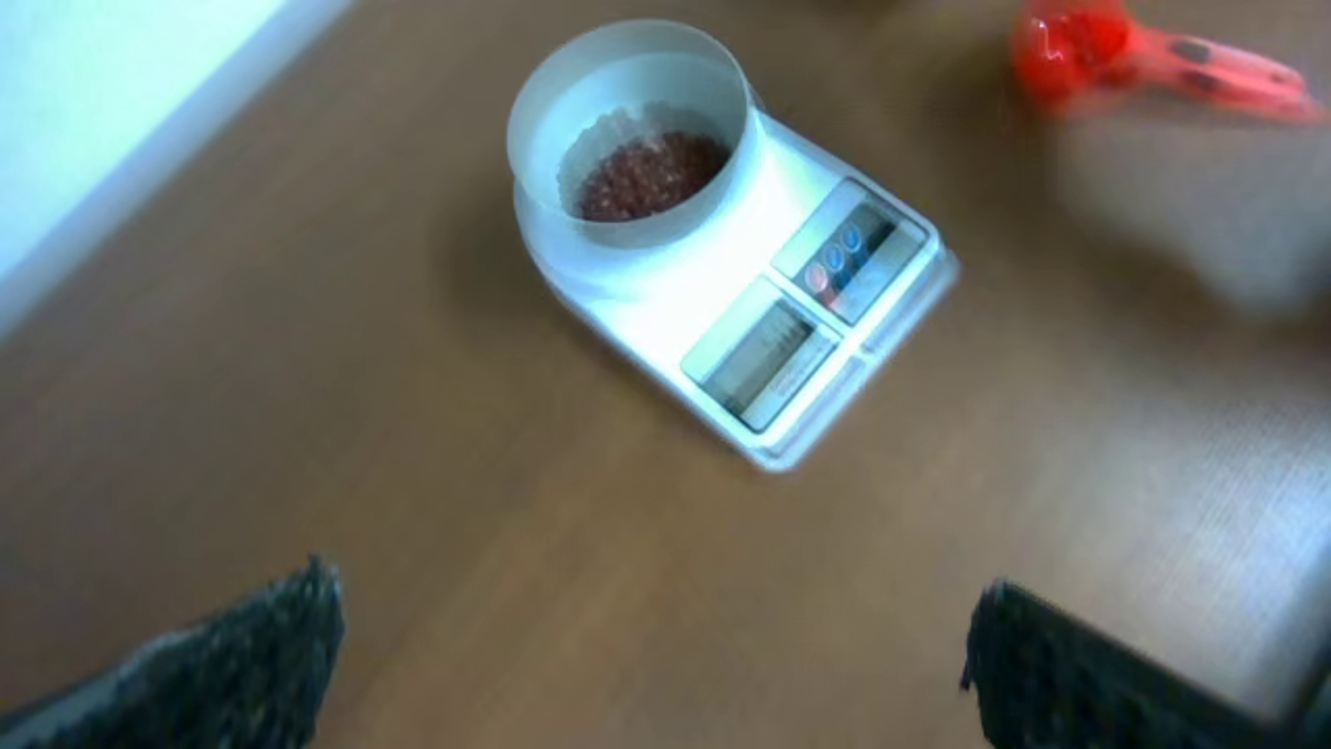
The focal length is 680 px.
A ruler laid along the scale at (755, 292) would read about 231 mm.
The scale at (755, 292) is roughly 157 mm across.
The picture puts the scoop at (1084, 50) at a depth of 371 mm.
